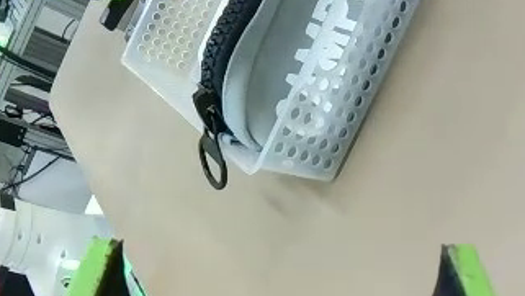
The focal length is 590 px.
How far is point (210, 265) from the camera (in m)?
0.485
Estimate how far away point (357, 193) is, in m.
0.387
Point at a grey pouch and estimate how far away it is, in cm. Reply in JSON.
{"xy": [255, 36], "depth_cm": 39.1}
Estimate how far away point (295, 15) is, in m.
0.406
